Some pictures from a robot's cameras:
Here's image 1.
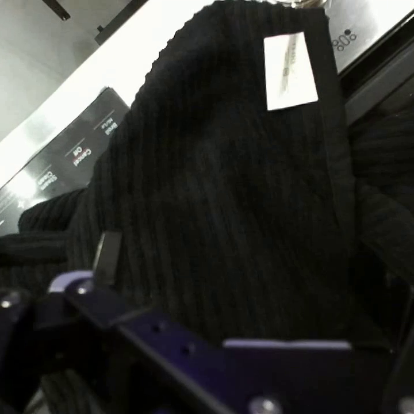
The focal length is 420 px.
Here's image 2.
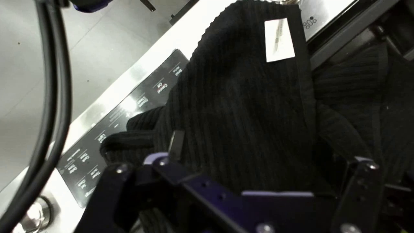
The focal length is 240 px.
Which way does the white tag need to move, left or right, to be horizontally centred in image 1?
Left.

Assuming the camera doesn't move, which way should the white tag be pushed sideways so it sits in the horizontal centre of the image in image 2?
Left.

